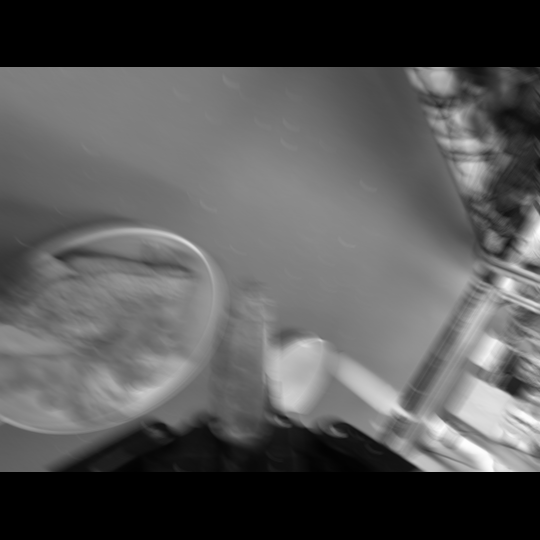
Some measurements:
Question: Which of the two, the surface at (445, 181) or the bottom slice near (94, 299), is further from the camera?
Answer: The surface at (445, 181).

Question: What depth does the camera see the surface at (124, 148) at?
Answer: 24.5 centimetres.

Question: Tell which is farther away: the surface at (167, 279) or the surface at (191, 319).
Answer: The surface at (191, 319).

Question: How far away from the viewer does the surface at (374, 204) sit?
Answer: 51.8 centimetres.

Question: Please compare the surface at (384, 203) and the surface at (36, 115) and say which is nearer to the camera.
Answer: The surface at (36, 115).

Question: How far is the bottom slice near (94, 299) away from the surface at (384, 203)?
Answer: 45.1 centimetres.

